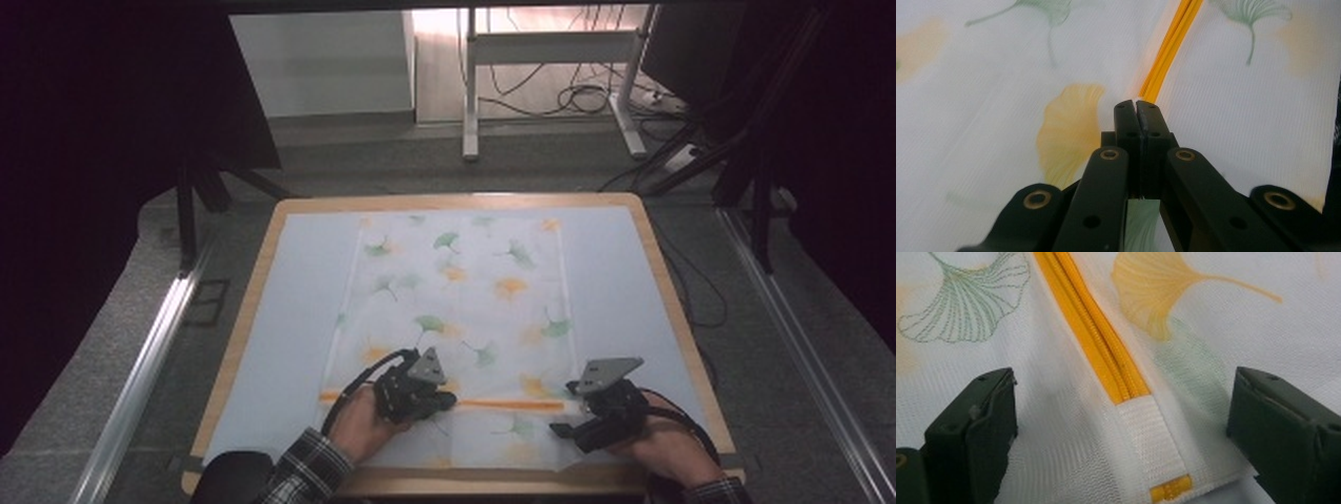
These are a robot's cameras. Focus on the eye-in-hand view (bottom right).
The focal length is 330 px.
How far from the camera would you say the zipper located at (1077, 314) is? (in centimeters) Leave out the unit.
9.9
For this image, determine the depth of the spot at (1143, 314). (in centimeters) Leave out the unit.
10.3
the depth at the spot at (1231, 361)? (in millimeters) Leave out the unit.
101
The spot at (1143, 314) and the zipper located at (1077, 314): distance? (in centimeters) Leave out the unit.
2.1
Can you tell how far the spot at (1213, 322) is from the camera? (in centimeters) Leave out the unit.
10.5
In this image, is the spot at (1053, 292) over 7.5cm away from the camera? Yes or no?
Yes
